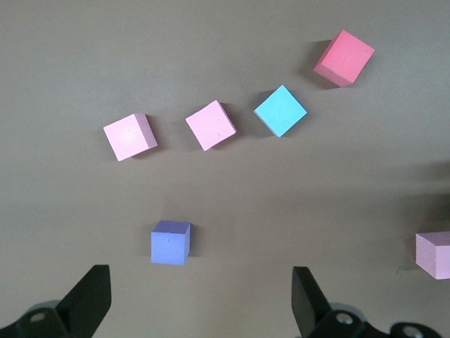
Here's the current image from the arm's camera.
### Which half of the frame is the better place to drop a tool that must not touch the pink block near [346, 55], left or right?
left

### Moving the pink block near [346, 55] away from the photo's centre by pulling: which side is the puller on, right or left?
right

